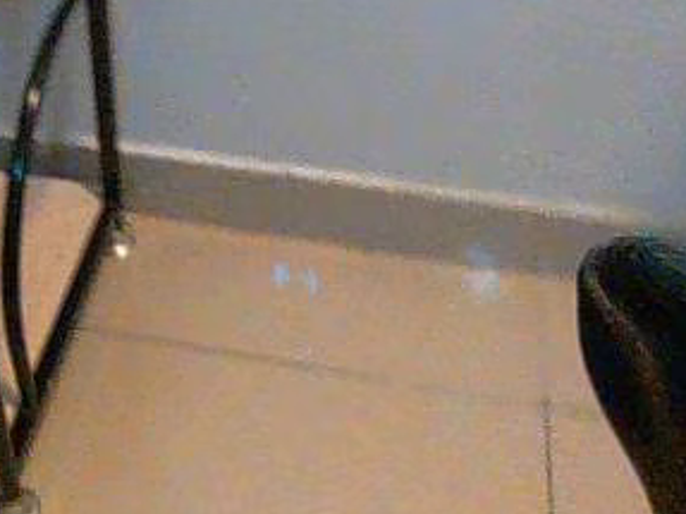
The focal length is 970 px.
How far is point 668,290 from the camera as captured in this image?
0.09 metres

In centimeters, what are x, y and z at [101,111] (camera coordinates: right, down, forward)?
(-24.6, -14.7, 96.1)

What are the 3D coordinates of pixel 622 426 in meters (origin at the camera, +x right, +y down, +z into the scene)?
(0.027, 0.016, 0.102)

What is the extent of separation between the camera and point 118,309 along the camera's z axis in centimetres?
103.2

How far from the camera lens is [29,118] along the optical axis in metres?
0.80

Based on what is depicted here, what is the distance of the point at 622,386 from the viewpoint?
10.0 cm

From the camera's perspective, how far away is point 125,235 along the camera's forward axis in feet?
3.58

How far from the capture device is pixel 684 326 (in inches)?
3.47

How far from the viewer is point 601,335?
0.338ft

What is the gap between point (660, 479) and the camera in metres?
0.10

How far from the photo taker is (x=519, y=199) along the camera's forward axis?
1.02 meters
